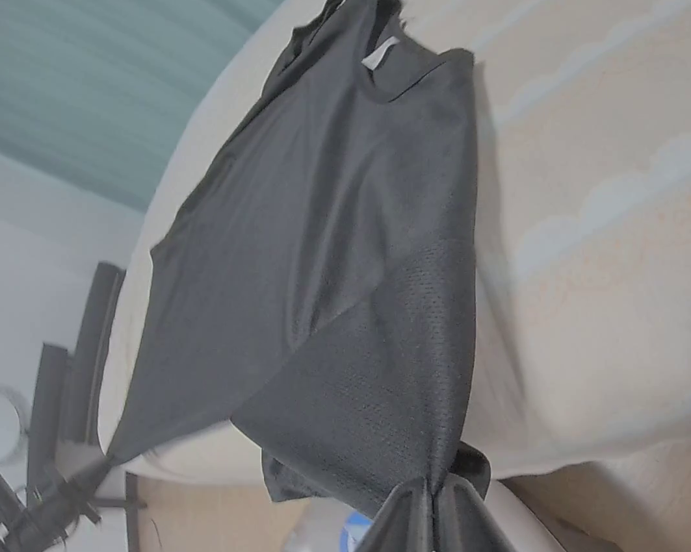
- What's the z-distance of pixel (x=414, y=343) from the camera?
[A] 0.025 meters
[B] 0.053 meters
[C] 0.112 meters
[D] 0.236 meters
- C
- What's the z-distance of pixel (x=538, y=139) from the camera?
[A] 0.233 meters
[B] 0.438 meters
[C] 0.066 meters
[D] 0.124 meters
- D
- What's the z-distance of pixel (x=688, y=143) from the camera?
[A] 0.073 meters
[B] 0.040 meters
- A
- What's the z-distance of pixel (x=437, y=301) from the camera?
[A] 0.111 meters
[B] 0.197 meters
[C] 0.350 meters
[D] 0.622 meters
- A
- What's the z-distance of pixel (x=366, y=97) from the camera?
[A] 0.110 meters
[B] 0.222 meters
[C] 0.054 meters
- B
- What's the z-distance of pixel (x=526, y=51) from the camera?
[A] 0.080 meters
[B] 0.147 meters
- B
